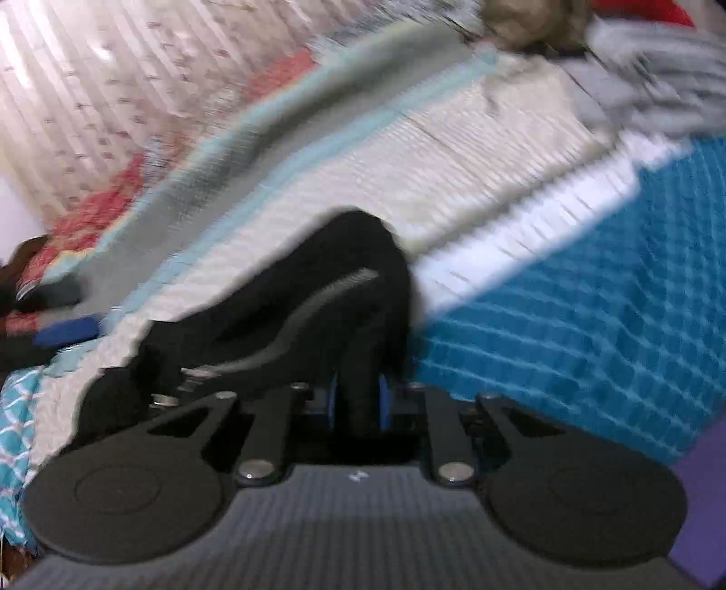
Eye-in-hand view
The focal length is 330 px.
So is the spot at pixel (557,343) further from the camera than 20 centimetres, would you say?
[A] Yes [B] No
B
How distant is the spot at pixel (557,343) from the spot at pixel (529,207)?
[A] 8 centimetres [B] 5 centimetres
A
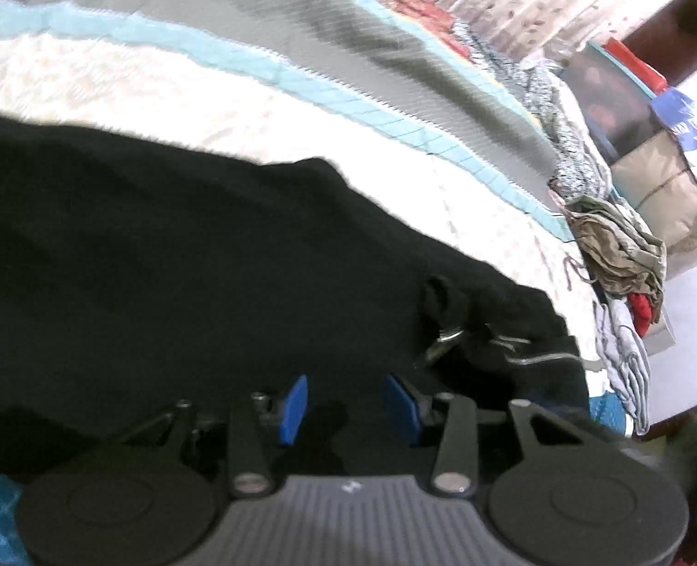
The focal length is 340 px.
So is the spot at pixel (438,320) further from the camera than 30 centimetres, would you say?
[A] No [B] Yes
A
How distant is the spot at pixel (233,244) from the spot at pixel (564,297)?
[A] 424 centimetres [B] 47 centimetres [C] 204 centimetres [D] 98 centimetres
B
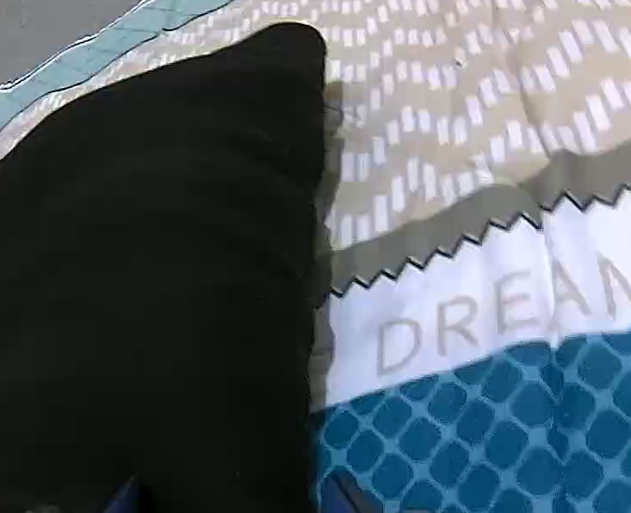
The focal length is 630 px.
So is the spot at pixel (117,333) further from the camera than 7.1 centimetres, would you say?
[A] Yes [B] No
A
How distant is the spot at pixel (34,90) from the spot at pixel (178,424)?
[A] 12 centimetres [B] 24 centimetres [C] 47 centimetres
C
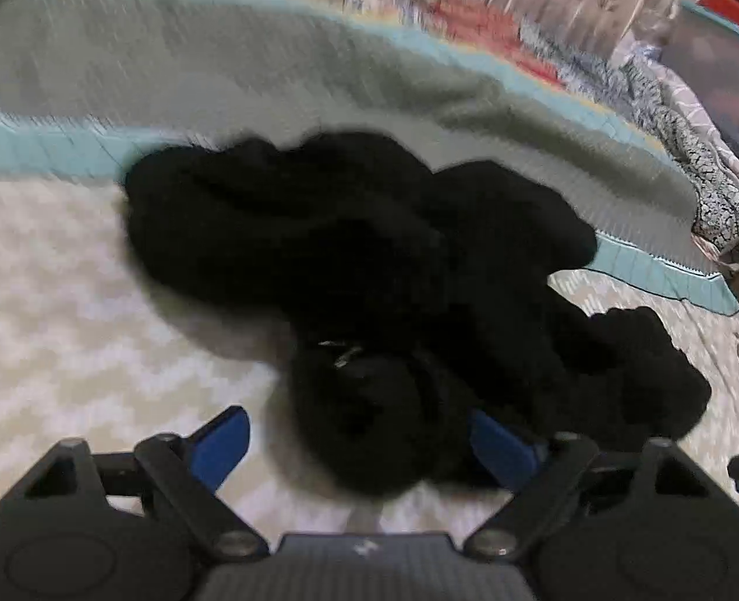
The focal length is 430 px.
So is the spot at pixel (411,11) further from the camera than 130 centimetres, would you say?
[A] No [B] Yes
A
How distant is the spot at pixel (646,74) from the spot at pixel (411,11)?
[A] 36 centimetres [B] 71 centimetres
B
